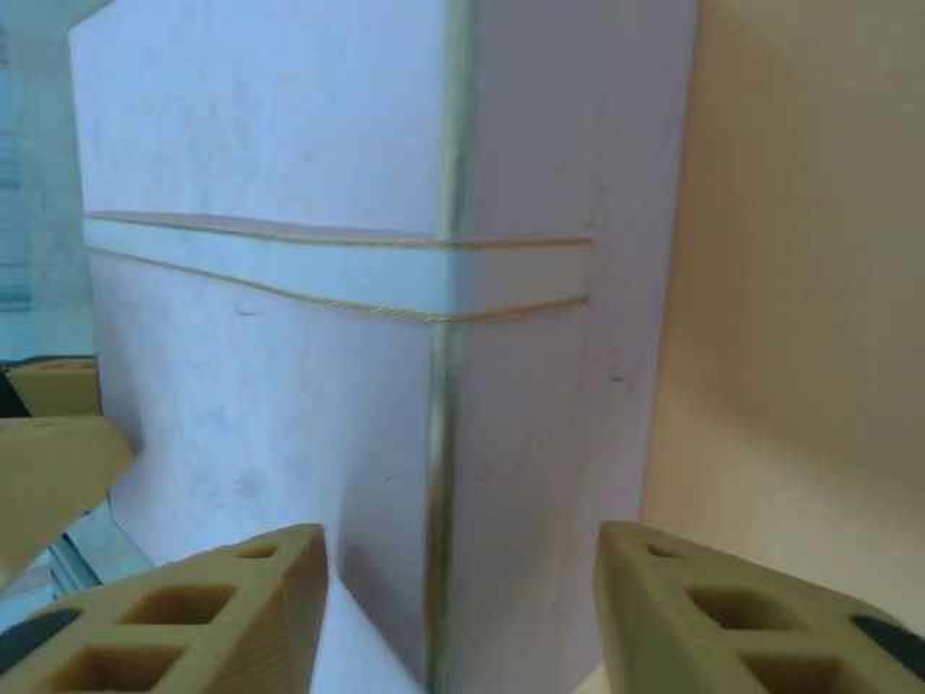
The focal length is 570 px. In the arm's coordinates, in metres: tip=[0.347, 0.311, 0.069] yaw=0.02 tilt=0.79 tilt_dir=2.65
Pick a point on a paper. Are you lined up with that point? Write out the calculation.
Paper: at (535, 405)
Going straight down, the gripper lands at: (463, 548)
Error right in the image: about 0.013 m
Error up in the image: about 0.026 m
Image right, in the arm's axes = (cos(yaw), sin(yaw)) = (cos(0.02), sin(0.02)) = (1.000, 0.020)
Image up, in the arm's axes = (-sin(yaw), cos(yaw)) = (-0.020, 1.000)
Move = error right * image right + error up * image up = 0.013 * (1.000, 0.020) + 0.026 * (-0.020, 1.000) = (0.012, 0.026) m
New position = tip + move = (0.347, 0.311) + (0.012, 0.026) = (0.359, 0.337) m
Distance to move = sqrt(0.012^2 + 0.026^2) = 0.029 m
Lined up (within 0.02 m)? 0.029 >= 0.02, so no
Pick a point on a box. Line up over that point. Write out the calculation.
Box: at (289, 333)
Going straight down, the gripper lands at: (463, 548)
Error right in the image: about -0.023 m
Error up in the image: about 0.035 m
Image right, in the arm's axes = (cos(yaw), sin(yaw)) = (cos(0.02), sin(0.02)) = (1.000, 0.020)
Image up, in the arm's axes = (-sin(yaw), cos(yaw)) = (-0.020, 1.000)
Move = error right * image right + error up * image up = -0.023 * (1.000, 0.020) + 0.035 * (-0.020, 1.000) = (-0.024, 0.035) m
New position = tip + move = (0.347, 0.311) + (-0.024, 0.035) = (0.323, 0.346) m
Distance to move = sqrt((-0.024)^2 + 0.035^2) = 0.042 m
Lined up before moving (within 0.02 m)? 0.042 >= 0.02, so no
